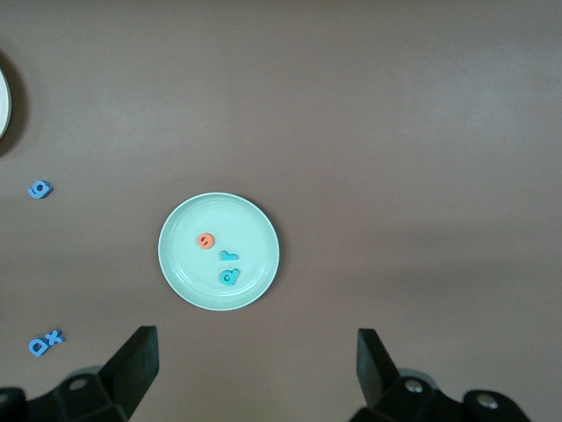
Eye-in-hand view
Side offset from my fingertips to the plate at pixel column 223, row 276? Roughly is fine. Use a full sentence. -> The horizontal offset in the image from the tool tip to the plate at pixel column 223, row 276 is 9 cm to the left.
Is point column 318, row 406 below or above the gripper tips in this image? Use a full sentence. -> Point column 318, row 406 appears below the gripper tips in the image.
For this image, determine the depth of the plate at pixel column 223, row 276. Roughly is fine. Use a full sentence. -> From where the picture was taken, the plate at pixel column 223, row 276 is about 58 cm away.
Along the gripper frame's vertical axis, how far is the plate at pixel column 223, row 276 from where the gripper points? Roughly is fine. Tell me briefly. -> Move the gripper 10 cm down.
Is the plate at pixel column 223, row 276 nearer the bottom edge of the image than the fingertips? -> No.
